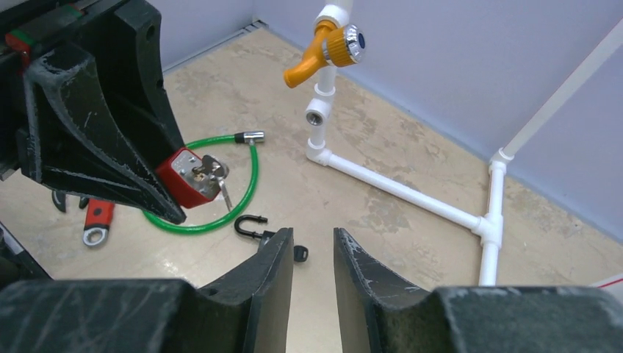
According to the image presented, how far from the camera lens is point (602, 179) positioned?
61.6 cm

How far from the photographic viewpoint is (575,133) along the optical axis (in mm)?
596

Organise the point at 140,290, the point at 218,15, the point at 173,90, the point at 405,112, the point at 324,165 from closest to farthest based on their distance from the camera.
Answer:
the point at 140,290 → the point at 324,165 → the point at 173,90 → the point at 405,112 → the point at 218,15

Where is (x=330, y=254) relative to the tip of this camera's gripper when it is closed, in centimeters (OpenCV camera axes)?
(2.3, 9.7, 38.5)

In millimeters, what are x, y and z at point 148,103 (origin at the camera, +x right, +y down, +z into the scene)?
(-92, -42, 171)

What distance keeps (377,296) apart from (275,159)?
0.571m

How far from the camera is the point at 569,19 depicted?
1.656 feet

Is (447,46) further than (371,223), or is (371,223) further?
(447,46)

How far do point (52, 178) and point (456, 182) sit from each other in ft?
2.159

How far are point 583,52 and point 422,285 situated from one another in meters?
0.466

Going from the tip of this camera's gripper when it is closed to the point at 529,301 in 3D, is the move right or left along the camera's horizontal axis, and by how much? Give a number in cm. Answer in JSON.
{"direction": "right", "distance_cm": 2.4}

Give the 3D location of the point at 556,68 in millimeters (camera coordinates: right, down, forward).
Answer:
(420, -198, 554)

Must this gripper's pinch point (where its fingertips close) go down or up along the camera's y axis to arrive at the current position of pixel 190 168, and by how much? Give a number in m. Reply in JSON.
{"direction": "up", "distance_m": 0.033}

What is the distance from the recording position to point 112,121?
15.0cm

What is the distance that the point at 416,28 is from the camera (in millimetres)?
663

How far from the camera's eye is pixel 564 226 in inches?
25.36

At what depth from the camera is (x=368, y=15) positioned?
711 mm

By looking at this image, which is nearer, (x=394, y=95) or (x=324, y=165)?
(x=324, y=165)

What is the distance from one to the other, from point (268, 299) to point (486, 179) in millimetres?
719

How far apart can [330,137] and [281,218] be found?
0.730ft

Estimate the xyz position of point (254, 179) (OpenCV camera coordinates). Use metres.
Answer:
(-0.115, -0.003, 0.585)

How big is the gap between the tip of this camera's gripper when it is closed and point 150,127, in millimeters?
116

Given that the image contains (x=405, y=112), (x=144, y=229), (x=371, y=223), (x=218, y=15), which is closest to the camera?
(x=144, y=229)

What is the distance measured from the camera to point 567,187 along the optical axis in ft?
2.193

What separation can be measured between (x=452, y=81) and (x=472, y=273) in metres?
0.397

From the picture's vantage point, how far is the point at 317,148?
23.68 inches

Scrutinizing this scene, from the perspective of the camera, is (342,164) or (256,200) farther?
(342,164)
